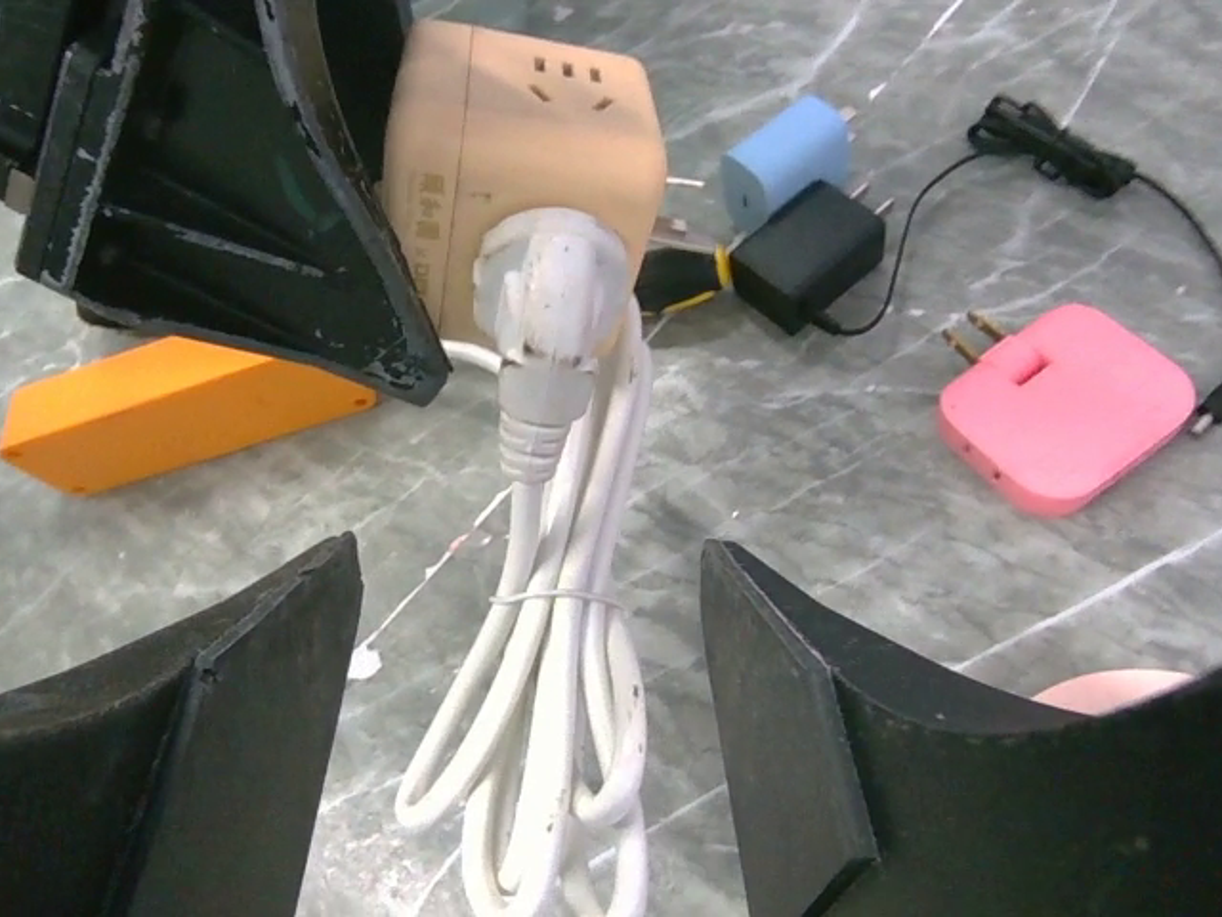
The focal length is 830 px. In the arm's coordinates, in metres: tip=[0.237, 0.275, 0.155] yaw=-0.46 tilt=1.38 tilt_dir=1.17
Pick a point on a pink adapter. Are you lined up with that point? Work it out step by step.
Pink adapter: pixel (1068, 404)
Going straight down, the gripper lands at: (598, 632)
Offset right in the picture ≈ 0.138 m
Offset up in the picture ≈ 0.087 m
Picture right, in the arm's axes = (cos(yaw), sin(yaw)) = (cos(-0.46), sin(-0.46)) = (0.896, -0.444)
Picture up, in the arm's axes = (-sin(yaw), cos(yaw)) = (0.444, 0.896)
Move = offset right × picture right + offset up × picture up = 0.138 × (0.896, -0.444) + 0.087 × (0.444, 0.896) = (0.162, 0.017) m
Goal = tip + move = (0.237, 0.275) + (0.162, 0.017) = (0.399, 0.292) m
Distance to move = √(0.162² + 0.017²) = 0.163 m
Lined up (within 0.02 m)? 0.163 ≥ 0.02, so no
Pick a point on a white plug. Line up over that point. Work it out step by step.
White plug: pixel (550, 287)
Going straight down, the gripper lands at: (598, 632)
Offset right in the picture ≈ 0.008 m (as if seen from straight overhead; perspective puts the point's pixel left of the landing spot)
Offset up in the picture ≈ 0.050 m
Picture right, in the arm's axes = (cos(yaw), sin(yaw)) = (cos(-0.46), sin(-0.46)) = (0.896, -0.444)
Picture up, in the arm's axes = (-sin(yaw), cos(yaw)) = (0.444, 0.896)
Move = offset right × picture right + offset up × picture up = 0.008 × (0.896, -0.444) + 0.050 × (0.444, 0.896) = (0.029, 0.041) m
Goal = tip + move = (0.237, 0.275) + (0.029, 0.041) = (0.266, 0.316) m
Distance to move = √(0.029² + 0.041²) = 0.050 m
Lined up already (within 0.02 m)? 0.050 ≥ 0.02, so no
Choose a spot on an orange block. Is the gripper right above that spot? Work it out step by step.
Orange block: pixel (172, 404)
Going straight down, the gripper lands at: (598, 632)
Offset right in the picture ≈ -0.188 m
Offset up in the picture ≈ 0.123 m
Picture right, in the arm's axes = (cos(yaw), sin(yaw)) = (cos(-0.46), sin(-0.46)) = (0.896, -0.444)
Picture up, in the arm's axes = (-sin(yaw), cos(yaw)) = (0.444, 0.896)
Move = offset right × picture right + offset up × picture up = -0.188 × (0.896, -0.444) + 0.123 × (0.444, 0.896) = (-0.114, 0.194) m
Goal = tip + move = (0.237, 0.275) + (-0.114, 0.194) = (0.123, 0.469) m
Distance to move = √((-0.114)² + 0.194²) = 0.225 m
Lined up (within 0.02 m)? 0.225 ≥ 0.02, so no
